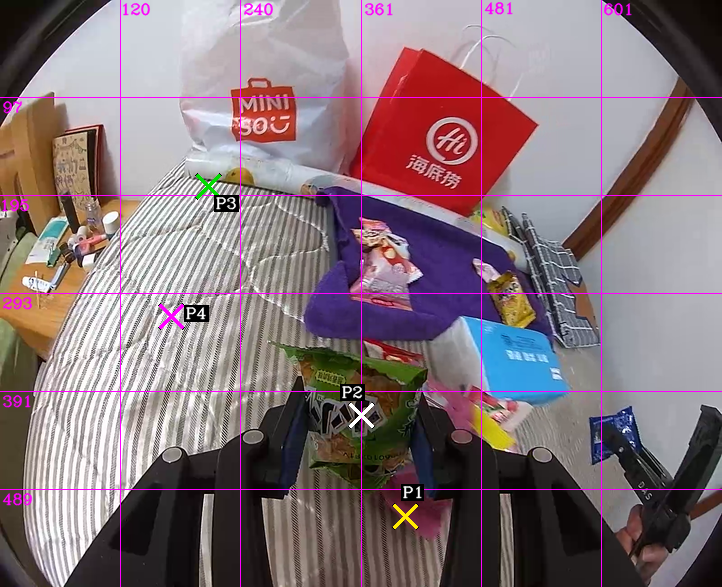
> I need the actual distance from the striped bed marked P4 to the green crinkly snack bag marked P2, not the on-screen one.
19 centimetres
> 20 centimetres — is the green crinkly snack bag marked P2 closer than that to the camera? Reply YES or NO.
YES
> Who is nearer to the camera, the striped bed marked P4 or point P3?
The striped bed marked P4
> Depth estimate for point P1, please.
15 centimetres
